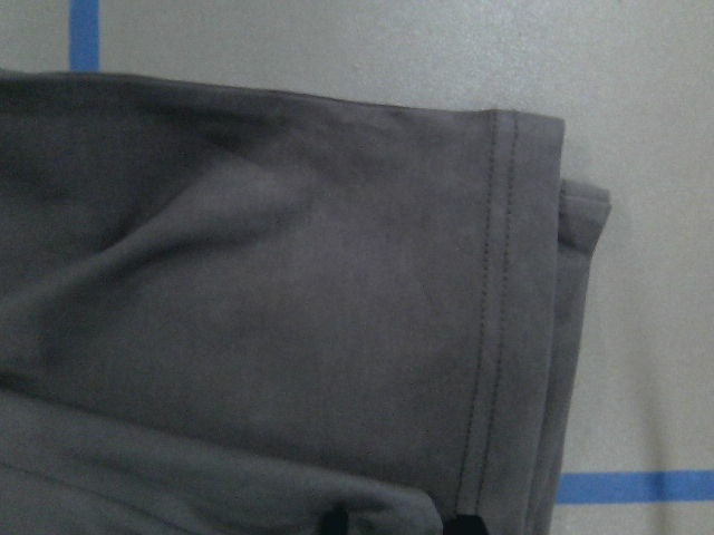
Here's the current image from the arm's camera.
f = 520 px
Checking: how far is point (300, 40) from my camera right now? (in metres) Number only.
0.170
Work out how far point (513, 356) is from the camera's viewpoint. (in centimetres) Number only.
15.5
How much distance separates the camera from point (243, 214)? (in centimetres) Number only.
16.2
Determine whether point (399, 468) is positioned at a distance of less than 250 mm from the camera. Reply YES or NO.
YES
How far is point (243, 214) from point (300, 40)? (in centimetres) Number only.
6.1
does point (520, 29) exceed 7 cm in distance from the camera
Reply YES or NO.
YES
